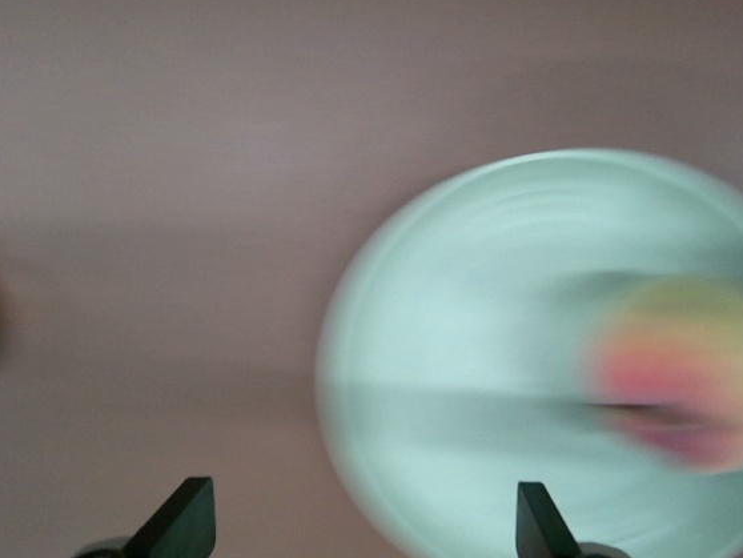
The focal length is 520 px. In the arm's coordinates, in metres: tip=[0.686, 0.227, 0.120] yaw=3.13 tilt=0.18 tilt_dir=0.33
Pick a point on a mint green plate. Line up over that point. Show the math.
Mint green plate: at (461, 312)
Spot straight below the gripper: (414, 387)
Offset right in the picture ≈ 0.023 m
Offset up in the picture ≈ 0.039 m
Picture right, in the arm's axes = (cos(yaw), sin(yaw)) = (cos(3.13), sin(3.13)) = (-1.000, 0.012)
Picture up, in the arm's axes = (-sin(yaw), cos(yaw)) = (-0.012, -1.000)
Move = offset right · picture right + offset up · picture up = 0.023 · (-1.000, 0.012) + 0.039 · (-0.012, -1.000) = (-0.023, -0.039) m
New position = tip + move = (0.686, 0.227) + (-0.023, -0.039) = (0.663, 0.188) m
Length of the move = √((-0.023)² + (-0.039)²) = 0.045 m
Lined up before the move (within 0.02 m)? 0.045 ≥ 0.02, so no
